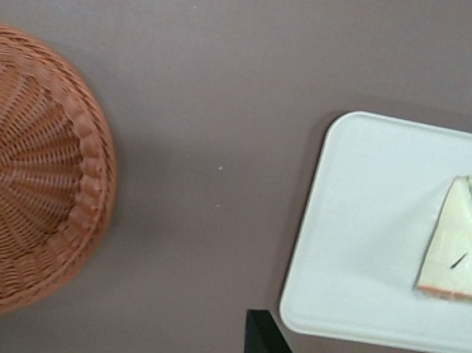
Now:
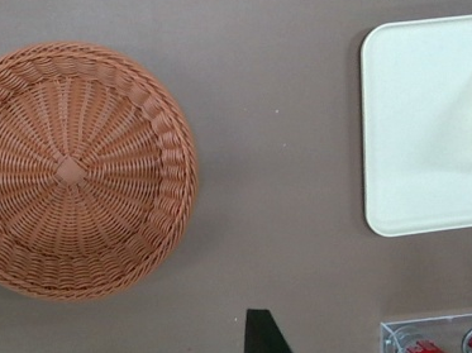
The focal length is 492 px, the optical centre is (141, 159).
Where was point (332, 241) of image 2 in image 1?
[237, 319]
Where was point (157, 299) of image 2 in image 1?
[35, 328]
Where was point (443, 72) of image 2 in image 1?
[404, 179]
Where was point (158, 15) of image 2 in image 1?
[122, 26]
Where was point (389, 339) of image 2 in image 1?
out of view
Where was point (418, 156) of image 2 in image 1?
[352, 257]
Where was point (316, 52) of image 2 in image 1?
[281, 118]
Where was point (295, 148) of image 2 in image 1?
[228, 213]
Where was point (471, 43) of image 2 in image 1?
[441, 158]
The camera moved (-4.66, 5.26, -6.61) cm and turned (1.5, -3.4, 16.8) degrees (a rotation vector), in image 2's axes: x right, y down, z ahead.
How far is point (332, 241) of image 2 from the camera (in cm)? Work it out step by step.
In image 1: (237, 319)
Lens distortion: small
With the camera's turn undone = (237, 319) rotated by (-1.5, 3.4, -16.8) degrees = (314, 296)
Shift in y = 296 - 241 = 55 px
Pixels from centre = 296 - 159 = 137 px
Depth = (focal length × move down - pixels from centre × move ahead) / shift = (492 × 5.26 - 137 × (-6.61)) / 55 = (2587.92 - (-905.57)) / 55 = 3493.49 / 55 = 63.5 cm
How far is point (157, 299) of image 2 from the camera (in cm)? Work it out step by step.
In image 1: (35, 328)
Lens distortion: small
With the camera's turn undone = (35, 328) rotated by (-1.5, 3.4, -16.8) degrees = (119, 360)
Shift in y = 360 - 299 = 61 px
Pixels from centre = 360 - 159 = 201 px
Depth = (focal length × move down - pixels from centre × move ahead) / shift = (492 × 5.26 - 201 × (-6.61)) / 61 = (2587.92 - (-1328.61)) / 61 = 3916.53 / 61 = 64.2 cm
